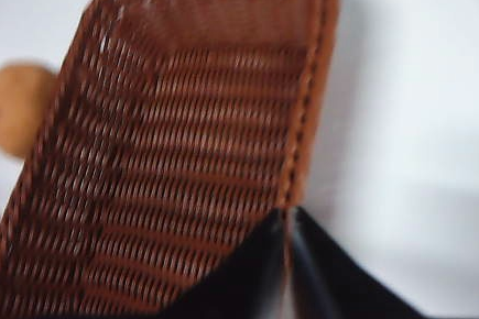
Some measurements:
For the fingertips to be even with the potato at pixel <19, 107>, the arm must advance 214mm.
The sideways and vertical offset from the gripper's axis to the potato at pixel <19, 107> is 187mm to the left and 42mm down.
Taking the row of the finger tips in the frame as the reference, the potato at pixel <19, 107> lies above it.
